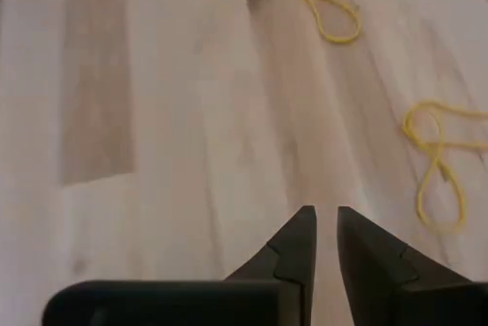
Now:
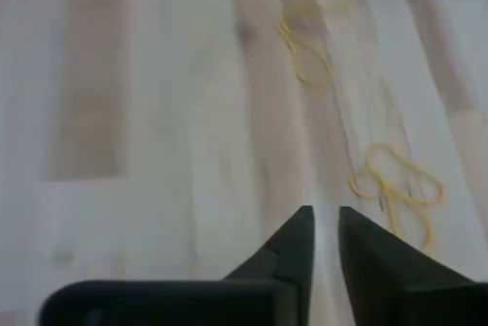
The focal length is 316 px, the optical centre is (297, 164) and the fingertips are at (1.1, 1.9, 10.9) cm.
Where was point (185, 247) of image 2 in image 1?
[205, 242]
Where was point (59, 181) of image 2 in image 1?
[69, 182]
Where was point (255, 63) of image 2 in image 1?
[270, 27]
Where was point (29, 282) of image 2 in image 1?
[45, 285]
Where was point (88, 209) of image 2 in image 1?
[101, 208]
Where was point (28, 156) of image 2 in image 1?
[37, 159]
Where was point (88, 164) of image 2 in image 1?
[98, 163]
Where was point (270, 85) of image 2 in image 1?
[288, 49]
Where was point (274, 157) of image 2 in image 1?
[301, 129]
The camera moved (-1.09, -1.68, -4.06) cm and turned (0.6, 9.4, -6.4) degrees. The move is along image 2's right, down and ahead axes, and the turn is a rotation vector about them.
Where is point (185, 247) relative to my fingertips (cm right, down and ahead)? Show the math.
Match in image 1: (205, 242)
Lens distortion: small
Corrected for the turn = (205, 242) rotated by (-0.6, -9.4, 6.4) degrees = (136, 236)
Parallax in x = 136 - 185 = -49 px
Pixels from centre = 136 - 297 = -161 px
Depth = (focal length * move right - pixels from centre * move ahead) / parallax = (316 * (-1.09) - (-161) * (-4.06)) / (-49) = (-344.44 - 653.66) / (-49) = -998.1 / (-49) = 20.4 cm
Right of the camera = (x - centre x) * depth / focal length = (185 - 297) * 20.4 / 316 = -7.2 cm
Down from the camera = (y - centre y) * depth / focal length = (247 - 164) * 20.4 / 316 = 5.4 cm
From the fingertips = (right, down, depth) - fingertips = (-7.2, 5.4, 20.4) - (1.1, 1.9, 10.9) = (-8.3, 3.5, 9.5) cm
Would closing now pinch that exact spot? no
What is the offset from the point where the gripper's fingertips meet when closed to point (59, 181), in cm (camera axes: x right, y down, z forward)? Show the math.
Match in image 1: (69, 182)
Lens distortion: small
Corrected for the turn = (69, 182) rotated by (-0.6, -9.4, 6.4) degrees = (-22, 156)
Parallax in x = -22 - 59 = -81 px
Pixels from centre = -22 - 297 = -319 px
Depth = (focal length * move right - pixels from centre * move ahead) / parallax = (316 * (-1.09) - (-319) * (-4.06)) / (-81) = (-344.44 - 1295.14) / (-81) = -1639.58 / (-81) = 20.2 cm
Right of the camera ~ -15.4 cm
Down from the camera ~ 1.1 cm
From the fingertips = (right, down, depth) - fingertips = (-15.4, 1.1, 20.2) - (1.1, 1.9, 10.9) = (-16.5, -0.8, 9.3) cm
Would closing now pinch that exact spot? no
